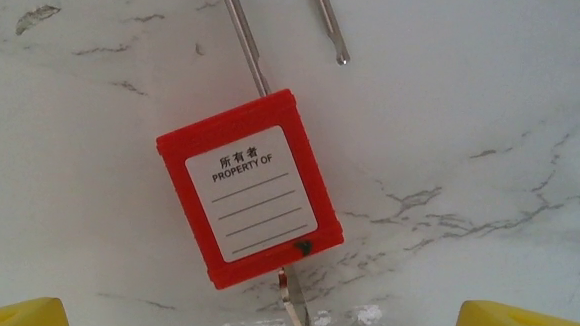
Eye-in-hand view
the white label z-depth (mm)	104
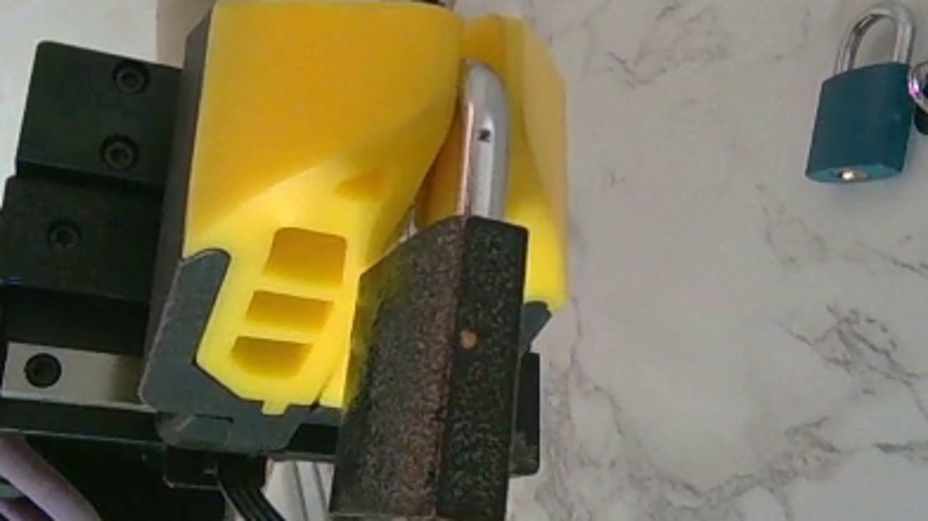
the padlock at x=862, y=124 z-depth (mm)	210
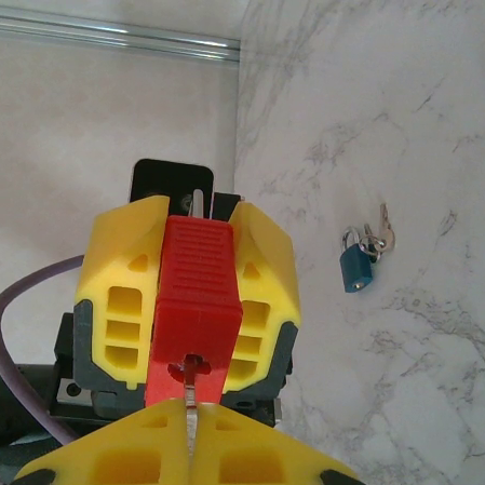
the padlock at x=355, y=265 z-depth (mm)	268
